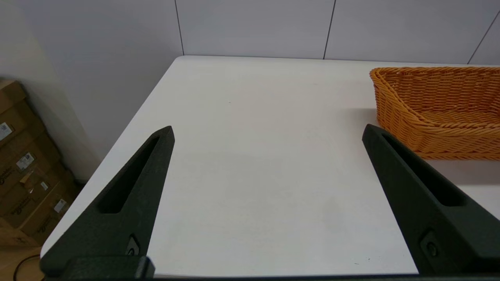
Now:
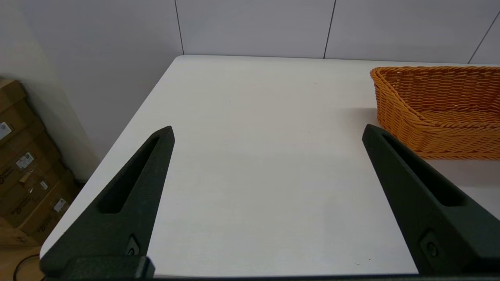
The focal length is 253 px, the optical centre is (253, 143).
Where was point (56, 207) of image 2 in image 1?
[56, 208]
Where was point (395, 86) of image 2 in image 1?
[394, 87]
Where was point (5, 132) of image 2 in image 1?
[5, 133]
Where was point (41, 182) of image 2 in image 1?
[41, 183]
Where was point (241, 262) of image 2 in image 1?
[241, 262]
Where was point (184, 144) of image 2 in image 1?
[184, 145]
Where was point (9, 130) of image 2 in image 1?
[10, 131]
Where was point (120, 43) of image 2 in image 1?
[121, 43]
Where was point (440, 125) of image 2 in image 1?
[439, 126]
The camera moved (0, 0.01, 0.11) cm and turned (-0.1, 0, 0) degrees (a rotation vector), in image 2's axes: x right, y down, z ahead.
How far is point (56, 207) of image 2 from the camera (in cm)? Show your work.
Match in image 1: (56, 208)
Lens distortion: small
With the camera's turn undone = (56, 208) rotated by (0.1, 0, 0) degrees = (56, 208)
Disparity in y = 208 − 207 = 1 px, too small to triangulate
Estimated depth ≈ 107.1 cm
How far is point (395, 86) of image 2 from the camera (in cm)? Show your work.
Match in image 1: (394, 87)
Lens distortion: small
With the camera's turn undone = (394, 87) rotated by (0.1, 0, 0) degrees = (394, 87)
Disparity in x = 394 − 395 = -1 px, too small to triangulate
Estimated depth ≈ 48.3 cm
